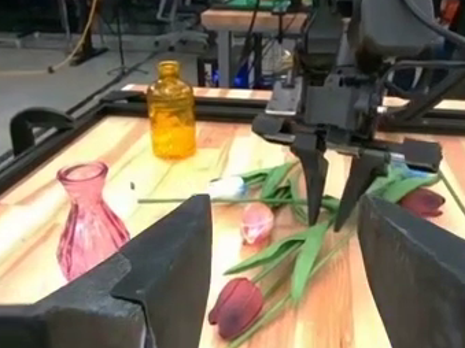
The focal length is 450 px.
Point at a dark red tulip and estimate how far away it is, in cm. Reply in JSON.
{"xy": [237, 306], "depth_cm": 33.0}
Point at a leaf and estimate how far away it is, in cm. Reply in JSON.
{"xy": [312, 247], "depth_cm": 40.1}
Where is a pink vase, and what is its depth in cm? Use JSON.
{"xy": [95, 236], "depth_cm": 34.7}
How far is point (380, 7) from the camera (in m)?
0.367
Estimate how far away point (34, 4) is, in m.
5.070
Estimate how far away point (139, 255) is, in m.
0.073
